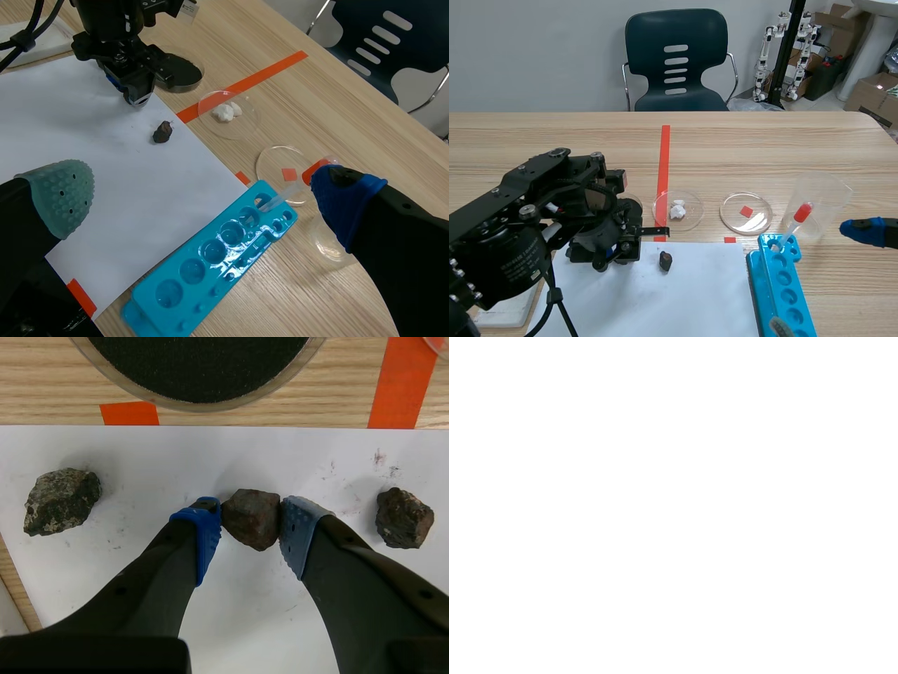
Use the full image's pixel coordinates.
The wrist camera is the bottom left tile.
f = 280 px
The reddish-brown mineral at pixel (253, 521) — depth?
about 122 millimetres
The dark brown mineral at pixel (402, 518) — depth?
about 109 millimetres
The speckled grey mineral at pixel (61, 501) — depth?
about 94 millimetres
